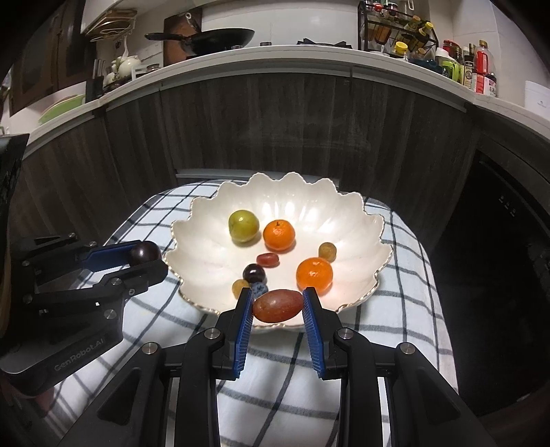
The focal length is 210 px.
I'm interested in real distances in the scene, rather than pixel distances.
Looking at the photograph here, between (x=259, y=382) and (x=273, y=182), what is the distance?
1.023ft

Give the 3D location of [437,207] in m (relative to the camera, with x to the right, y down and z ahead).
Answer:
(0.536, -0.099, 0.562)

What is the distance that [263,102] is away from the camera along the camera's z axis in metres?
0.50

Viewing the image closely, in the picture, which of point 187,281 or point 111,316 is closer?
point 111,316

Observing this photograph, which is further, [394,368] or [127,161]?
[127,161]

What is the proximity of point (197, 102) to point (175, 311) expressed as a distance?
59.4 cm

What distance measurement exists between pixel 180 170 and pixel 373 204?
26.03 inches

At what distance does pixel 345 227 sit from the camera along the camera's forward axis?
12.43 inches

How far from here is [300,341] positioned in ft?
0.70

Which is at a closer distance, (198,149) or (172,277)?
(172,277)

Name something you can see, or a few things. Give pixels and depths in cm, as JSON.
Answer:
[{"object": "reddish grape", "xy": [277, 305], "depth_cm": 10.9}, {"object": "white bowl", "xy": [357, 220], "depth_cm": 30.1}, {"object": "dark plum", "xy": [144, 253], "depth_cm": 13.8}]

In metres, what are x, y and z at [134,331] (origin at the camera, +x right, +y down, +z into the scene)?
(-0.186, 0.123, 0.208)

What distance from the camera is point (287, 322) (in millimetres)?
174

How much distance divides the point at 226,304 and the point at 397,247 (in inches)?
10.93

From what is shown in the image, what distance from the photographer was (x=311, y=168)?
606mm

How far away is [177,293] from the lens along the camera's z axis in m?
0.26

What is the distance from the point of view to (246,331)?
92 millimetres

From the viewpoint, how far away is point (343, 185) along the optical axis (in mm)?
616
